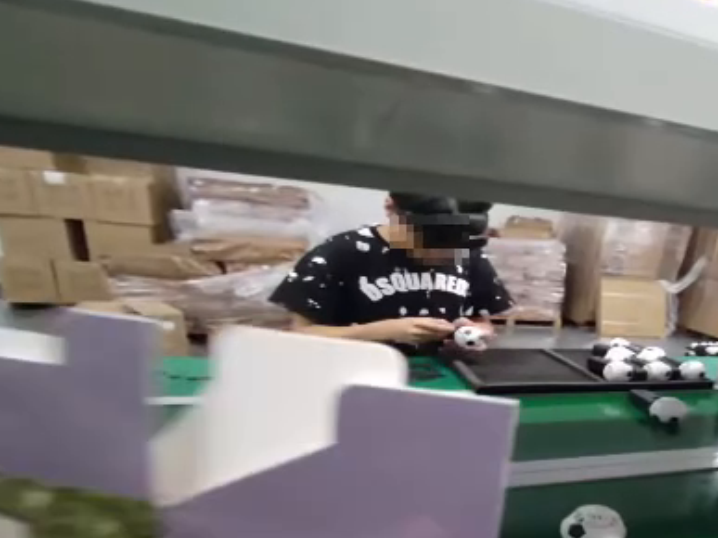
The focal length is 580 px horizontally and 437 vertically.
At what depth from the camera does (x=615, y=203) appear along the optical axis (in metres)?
1.169

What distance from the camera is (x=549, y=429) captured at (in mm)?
969

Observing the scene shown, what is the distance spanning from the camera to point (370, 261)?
4.820 ft

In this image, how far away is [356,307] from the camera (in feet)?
4.850

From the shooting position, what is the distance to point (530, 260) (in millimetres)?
5749

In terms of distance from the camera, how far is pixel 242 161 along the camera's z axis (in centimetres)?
128.3

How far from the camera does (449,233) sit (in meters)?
1.352

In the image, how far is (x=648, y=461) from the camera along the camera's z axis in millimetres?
663

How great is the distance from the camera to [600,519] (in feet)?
1.535
